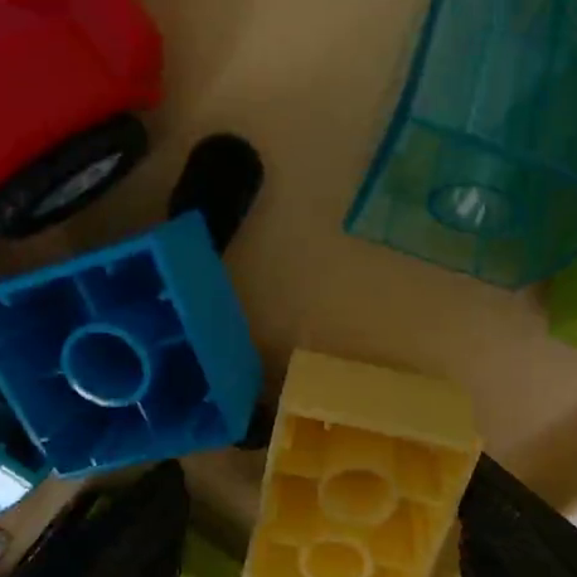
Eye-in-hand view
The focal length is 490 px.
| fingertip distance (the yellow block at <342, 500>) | 1.6 cm |
